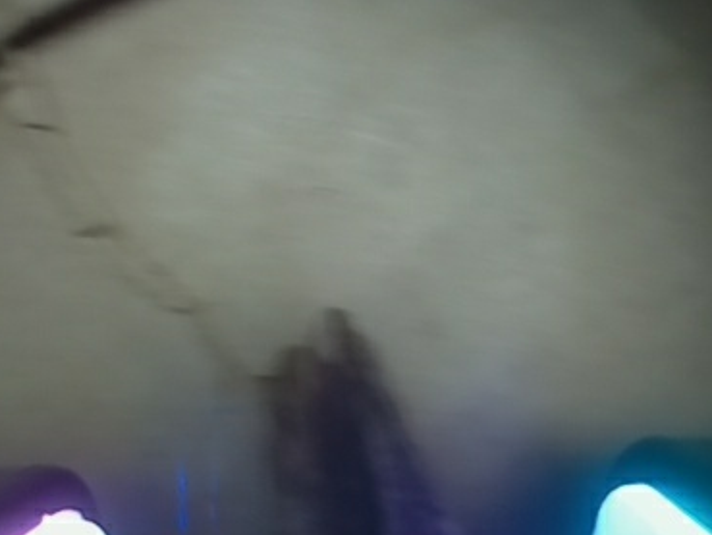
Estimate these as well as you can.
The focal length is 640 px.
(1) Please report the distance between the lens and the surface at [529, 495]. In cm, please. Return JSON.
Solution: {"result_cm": 7.8}
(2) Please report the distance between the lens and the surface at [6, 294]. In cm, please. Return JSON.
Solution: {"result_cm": 7.9}
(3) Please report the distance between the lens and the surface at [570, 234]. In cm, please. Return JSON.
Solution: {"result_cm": 8.0}
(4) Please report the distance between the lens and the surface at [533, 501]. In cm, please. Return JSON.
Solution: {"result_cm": 7.8}
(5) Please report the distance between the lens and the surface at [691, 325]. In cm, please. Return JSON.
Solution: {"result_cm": 7.9}
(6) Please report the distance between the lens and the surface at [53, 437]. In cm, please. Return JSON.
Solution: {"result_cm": 7.8}
